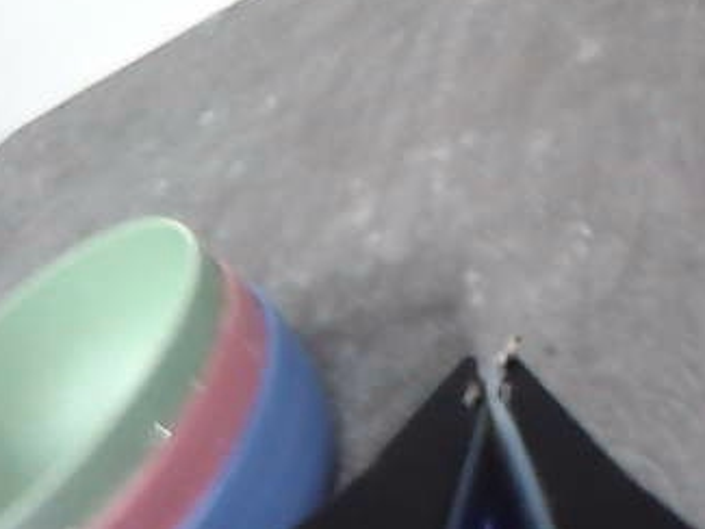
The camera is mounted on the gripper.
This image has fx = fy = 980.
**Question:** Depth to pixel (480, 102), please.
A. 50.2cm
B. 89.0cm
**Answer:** A

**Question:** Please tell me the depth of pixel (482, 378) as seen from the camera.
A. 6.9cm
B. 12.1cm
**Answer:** B

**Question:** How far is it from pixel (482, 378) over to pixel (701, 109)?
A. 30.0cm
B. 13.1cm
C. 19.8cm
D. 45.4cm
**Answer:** A

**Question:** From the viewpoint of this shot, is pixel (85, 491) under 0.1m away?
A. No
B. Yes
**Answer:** A

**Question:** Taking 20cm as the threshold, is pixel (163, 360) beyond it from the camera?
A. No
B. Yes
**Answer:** B

